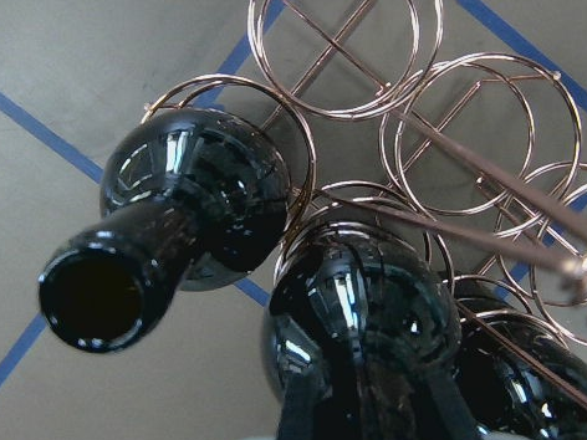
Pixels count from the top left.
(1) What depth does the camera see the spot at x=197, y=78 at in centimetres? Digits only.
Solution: 38.0
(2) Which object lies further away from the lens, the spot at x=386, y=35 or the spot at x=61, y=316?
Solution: spot at x=386, y=35
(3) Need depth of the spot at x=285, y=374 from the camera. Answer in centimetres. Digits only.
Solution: 19.6
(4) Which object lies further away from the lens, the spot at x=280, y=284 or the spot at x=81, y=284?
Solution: spot at x=280, y=284
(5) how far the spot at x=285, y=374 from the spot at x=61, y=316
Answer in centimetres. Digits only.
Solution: 7.9
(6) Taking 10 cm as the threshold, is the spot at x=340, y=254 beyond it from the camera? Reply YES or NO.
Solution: YES
